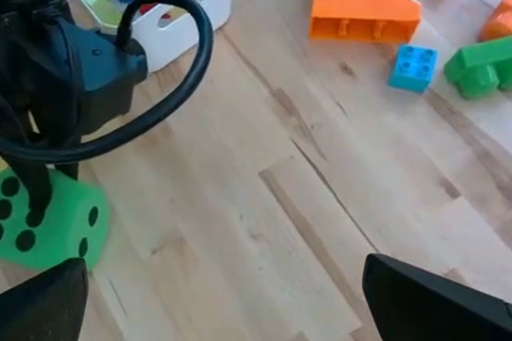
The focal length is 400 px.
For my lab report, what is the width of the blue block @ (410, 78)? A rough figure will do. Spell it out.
three centimetres
